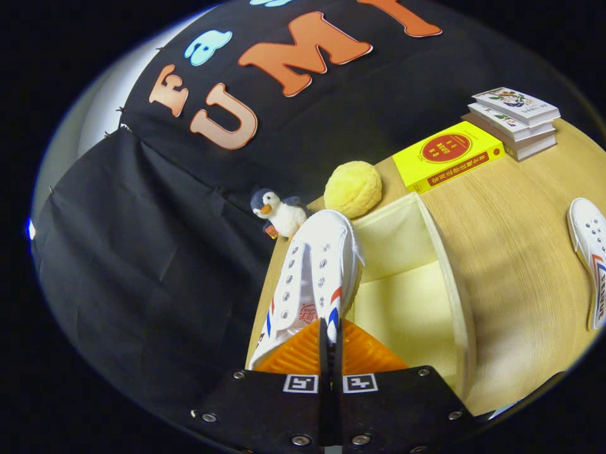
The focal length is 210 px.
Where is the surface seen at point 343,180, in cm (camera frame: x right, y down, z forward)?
(9.2, -12.9, 47.3)

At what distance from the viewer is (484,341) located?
0.468 feet

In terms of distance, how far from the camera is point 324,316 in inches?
5.15

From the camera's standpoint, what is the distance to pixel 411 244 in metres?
0.27

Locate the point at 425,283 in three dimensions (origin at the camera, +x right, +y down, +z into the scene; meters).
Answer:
(0.193, 0.103, 0.278)

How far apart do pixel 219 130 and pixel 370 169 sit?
2.199 ft

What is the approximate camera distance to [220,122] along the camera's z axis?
70.9 centimetres

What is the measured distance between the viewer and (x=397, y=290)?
313mm

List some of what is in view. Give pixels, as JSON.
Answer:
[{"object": "open storage box", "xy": [455, 296]}]

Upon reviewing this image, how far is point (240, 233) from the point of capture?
3.488ft

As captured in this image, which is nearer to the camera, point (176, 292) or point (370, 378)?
point (370, 378)

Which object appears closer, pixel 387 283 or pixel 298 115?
pixel 387 283

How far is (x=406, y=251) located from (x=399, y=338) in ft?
0.53

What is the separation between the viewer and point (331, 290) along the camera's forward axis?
0.14 meters

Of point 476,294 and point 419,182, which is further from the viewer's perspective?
point 419,182

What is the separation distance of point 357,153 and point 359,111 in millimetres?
192

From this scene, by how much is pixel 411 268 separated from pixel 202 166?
101.7 cm

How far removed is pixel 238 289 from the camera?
39.31 inches
